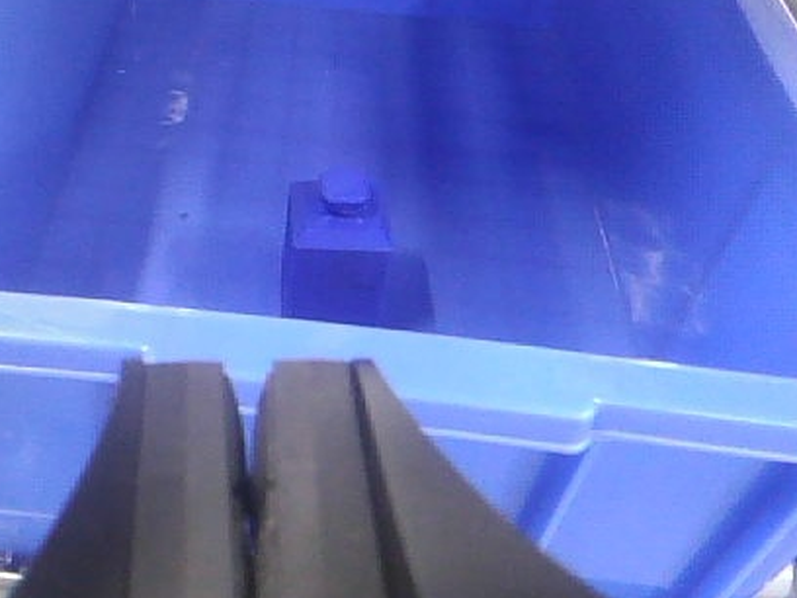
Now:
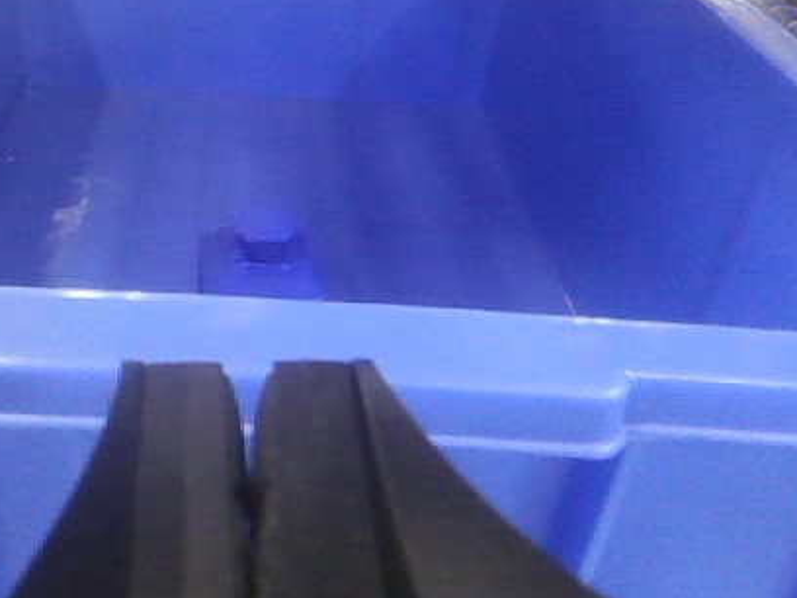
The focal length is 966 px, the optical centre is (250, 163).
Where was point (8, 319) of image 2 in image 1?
[167, 338]
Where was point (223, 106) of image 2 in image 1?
[309, 20]
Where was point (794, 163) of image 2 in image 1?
[789, 181]
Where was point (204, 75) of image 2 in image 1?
out of view
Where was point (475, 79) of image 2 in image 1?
[547, 1]
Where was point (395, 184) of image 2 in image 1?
[462, 109]
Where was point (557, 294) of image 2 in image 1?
[595, 226]
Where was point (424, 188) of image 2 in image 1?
[488, 114]
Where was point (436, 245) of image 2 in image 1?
[492, 174]
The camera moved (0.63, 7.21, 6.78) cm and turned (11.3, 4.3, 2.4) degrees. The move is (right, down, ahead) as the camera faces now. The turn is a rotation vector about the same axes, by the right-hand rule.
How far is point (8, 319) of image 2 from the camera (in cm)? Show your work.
Match in image 1: (167, 338)
Lens distortion: small
Without the rotation = (167, 338) rotated by (-11.3, -4.3, -2.4) degrees = (98, 553)
Parallax in y = 553 − 319 = 234 px
Pixels from centre = 553 − 163 = 390 px
Depth = (focal length × move down − pixels from centre × move ahead) ÷ parallax = (966 × 7.21 − 390 × 6.78) ÷ 234 = (6964.86 − 2644.2) ÷ 234 = 4320.66 ÷ 234 = 18.5 cm
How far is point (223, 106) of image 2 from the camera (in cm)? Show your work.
Match in image 1: (309, 20)
Lens distortion: small
Without the rotation = (309, 20) rotated by (-11.3, -4.3, -2.4) degrees = (234, 211)
Parallax in y = 211 − 106 = 105 px
Pixels from centre = 211 − 163 = 48 px
Depth = (focal length × move down − pixels from centre × move ahead) ÷ parallax = (966 × 7.21 − 48 × 6.78) ÷ 105 = (6964.86 − 325.44) ÷ 105 = 6639.42 ÷ 105 = 63.2 cm
